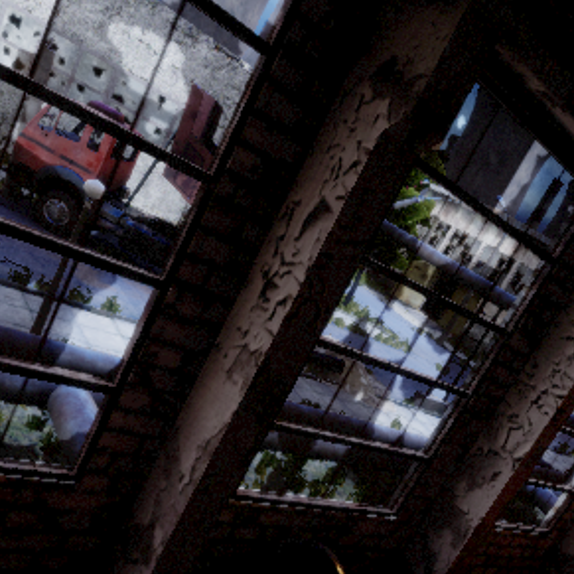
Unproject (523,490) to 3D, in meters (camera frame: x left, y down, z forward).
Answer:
(-6.49, 5.50, 15.80)

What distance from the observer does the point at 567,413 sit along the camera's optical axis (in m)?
7.94

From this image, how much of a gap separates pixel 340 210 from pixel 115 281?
1542 centimetres

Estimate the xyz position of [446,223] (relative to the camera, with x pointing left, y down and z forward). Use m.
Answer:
(-14.33, -5.23, 56.11)

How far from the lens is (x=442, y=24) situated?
16.2 feet

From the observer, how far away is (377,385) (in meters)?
23.2

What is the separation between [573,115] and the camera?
5.82 metres

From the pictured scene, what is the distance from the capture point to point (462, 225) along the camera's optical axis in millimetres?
54247

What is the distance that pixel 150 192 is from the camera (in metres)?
30.3

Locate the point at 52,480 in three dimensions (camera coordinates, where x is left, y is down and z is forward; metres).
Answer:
(2.11, 1.81, 5.94)

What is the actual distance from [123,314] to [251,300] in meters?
12.0

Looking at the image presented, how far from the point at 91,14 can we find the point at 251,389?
24.9 meters

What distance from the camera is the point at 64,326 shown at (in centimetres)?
1459

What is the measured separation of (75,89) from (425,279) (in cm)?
2905

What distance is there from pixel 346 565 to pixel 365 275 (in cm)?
5262

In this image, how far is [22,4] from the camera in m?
26.2

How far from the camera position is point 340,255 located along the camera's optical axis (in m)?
5.38

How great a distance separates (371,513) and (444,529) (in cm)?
121
